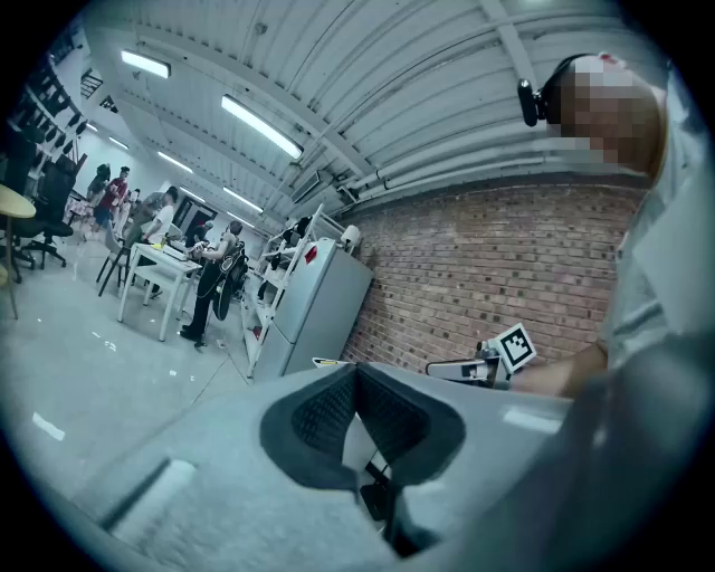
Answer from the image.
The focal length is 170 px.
the spot at pixel [333, 168] distance from viewpoint (feet) = 7.5
camera-to-spot at pixel [465, 312] distance (feet) = 3.2
the spot at pixel [378, 180] depth from viewpoint (feet) = 6.2
the spot at pixel [250, 316] camera depth (feet) = 7.4
the spot at pixel [283, 178] camera range (feet) = 9.6
the spot at pixel [345, 279] observed depth (feet) = 4.6
the spot at pixel [225, 184] depth from viewpoint (feet) = 11.8
